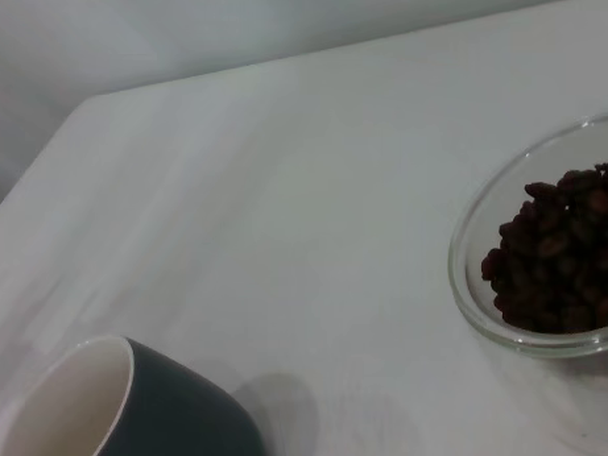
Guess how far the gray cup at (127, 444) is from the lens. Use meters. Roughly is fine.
0.28 meters
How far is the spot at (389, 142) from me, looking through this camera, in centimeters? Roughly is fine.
46 centimeters
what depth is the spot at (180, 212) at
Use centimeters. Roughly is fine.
56 centimeters
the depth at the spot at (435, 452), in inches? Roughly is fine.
12 inches
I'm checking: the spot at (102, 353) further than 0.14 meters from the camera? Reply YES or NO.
YES
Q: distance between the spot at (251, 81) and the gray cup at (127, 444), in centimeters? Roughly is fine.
39 centimeters
